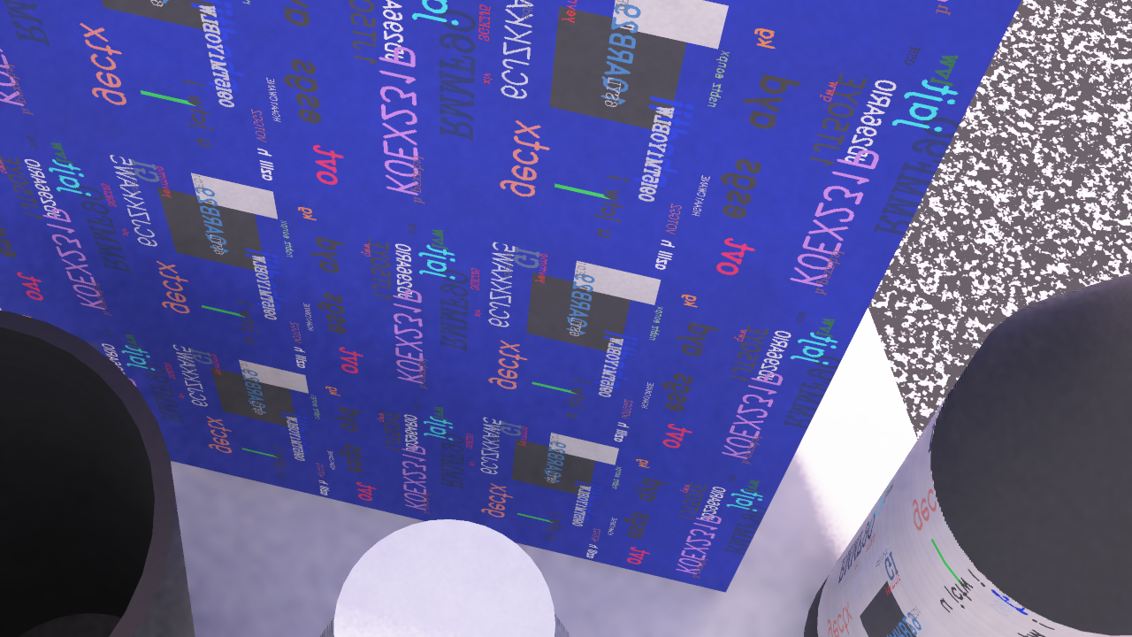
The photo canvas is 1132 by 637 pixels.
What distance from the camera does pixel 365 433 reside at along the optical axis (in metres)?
0.307

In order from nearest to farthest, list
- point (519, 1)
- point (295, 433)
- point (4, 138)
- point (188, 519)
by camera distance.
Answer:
point (519, 1) → point (4, 138) → point (295, 433) → point (188, 519)

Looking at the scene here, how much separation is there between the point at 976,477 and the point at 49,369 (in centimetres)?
15.0

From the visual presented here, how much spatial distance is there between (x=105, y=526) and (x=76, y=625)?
0.049 meters

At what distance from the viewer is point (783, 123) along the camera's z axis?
0.193 metres

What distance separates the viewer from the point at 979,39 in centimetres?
17.2

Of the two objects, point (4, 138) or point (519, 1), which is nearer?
point (519, 1)

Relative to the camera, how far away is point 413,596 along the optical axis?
20.0 centimetres

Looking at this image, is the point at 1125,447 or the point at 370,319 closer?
the point at 1125,447

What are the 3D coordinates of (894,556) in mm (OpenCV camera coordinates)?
(60, 43, 267)

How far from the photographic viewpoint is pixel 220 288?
26.7cm

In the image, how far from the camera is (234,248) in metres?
0.253

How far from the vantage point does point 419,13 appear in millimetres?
190

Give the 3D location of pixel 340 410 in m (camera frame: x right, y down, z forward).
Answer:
(-0.046, 0.019, 0.301)

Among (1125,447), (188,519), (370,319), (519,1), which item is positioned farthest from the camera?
(188,519)

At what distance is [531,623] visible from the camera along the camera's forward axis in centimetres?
19.9

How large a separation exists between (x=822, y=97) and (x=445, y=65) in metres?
0.051

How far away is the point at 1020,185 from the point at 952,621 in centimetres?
18.6

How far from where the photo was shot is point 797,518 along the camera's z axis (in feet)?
1.151

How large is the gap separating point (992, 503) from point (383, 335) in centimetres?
11.1

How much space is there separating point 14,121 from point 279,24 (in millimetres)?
61

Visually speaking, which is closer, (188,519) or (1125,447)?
(1125,447)

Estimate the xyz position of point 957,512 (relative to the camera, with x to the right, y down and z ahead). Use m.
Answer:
(0.064, 0.032, 0.237)
